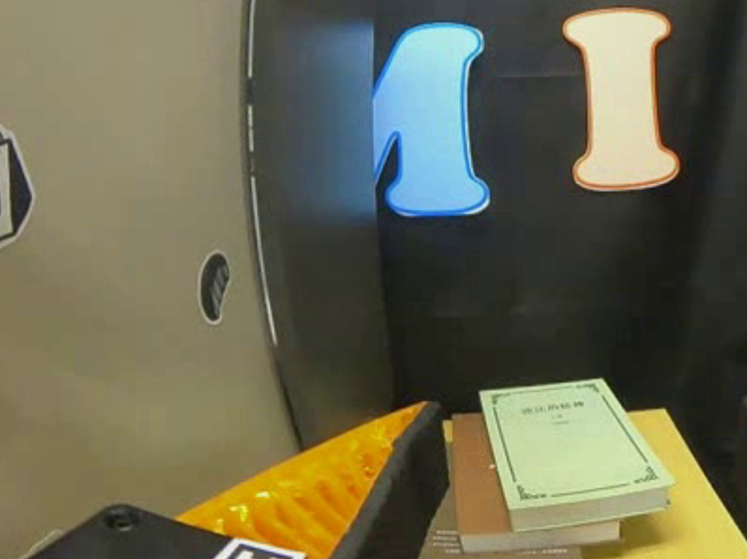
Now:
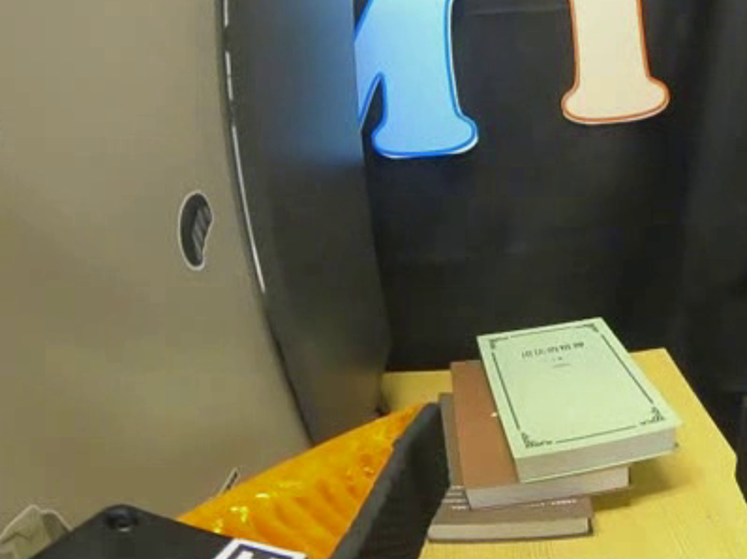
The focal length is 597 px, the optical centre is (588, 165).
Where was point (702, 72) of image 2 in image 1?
[714, 138]
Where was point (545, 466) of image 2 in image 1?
[538, 517]
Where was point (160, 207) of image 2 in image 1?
[183, 266]
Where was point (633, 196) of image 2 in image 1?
[640, 259]
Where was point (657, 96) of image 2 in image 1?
[667, 165]
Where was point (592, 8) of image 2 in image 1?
[606, 75]
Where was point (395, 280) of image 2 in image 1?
[401, 331]
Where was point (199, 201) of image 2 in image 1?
[219, 260]
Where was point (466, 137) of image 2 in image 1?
[478, 199]
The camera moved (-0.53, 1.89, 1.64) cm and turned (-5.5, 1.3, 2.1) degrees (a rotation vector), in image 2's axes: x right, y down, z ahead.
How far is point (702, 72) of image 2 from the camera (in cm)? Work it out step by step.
Match in image 1: (714, 138)
Lens distortion: too large to triangulate
Depth ≈ 92.0 cm
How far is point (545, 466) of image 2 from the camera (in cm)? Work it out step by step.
Match in image 1: (538, 517)
Lens distortion: too large to triangulate
Depth ≈ 45.4 cm
